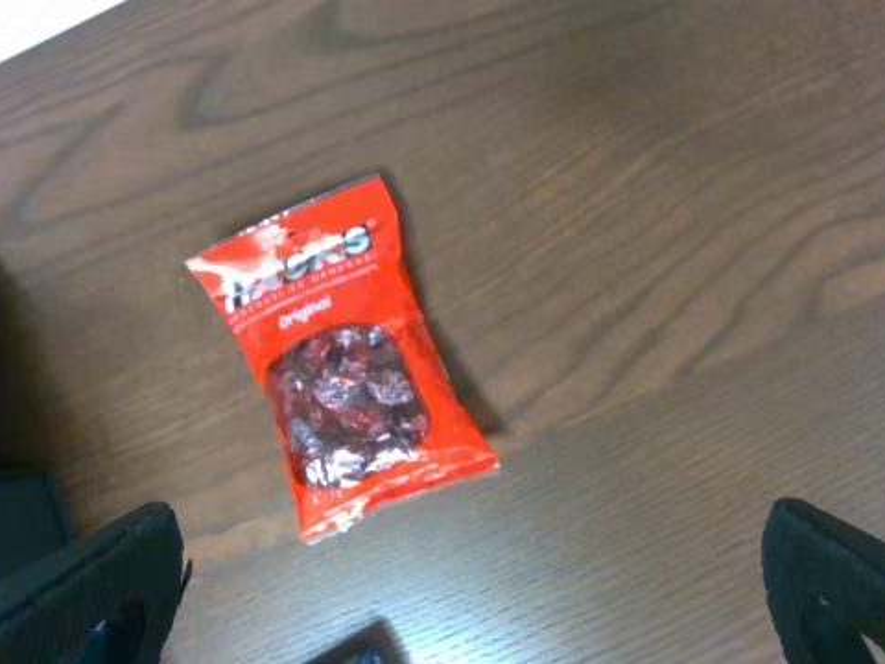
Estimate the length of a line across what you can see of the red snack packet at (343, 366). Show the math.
Real size ≈ 16.4 cm
Opposite edges: (281, 212), (398, 499)
Size in pixels = sqrt((398 - 281)^2 + (499 - 212)^2) = 310 px
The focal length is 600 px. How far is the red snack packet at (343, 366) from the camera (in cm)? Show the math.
Depth = focal length * real size / size in pixels = 600 * 16.4 / 310 = 31.7 cm
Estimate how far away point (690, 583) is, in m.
0.301
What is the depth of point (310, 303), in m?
0.311
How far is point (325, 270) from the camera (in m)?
0.317
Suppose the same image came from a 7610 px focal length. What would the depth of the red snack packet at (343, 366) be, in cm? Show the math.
Depth = focal length * real size / size in pixels = 7610 * 16.4 / 310 = 402.6 cm
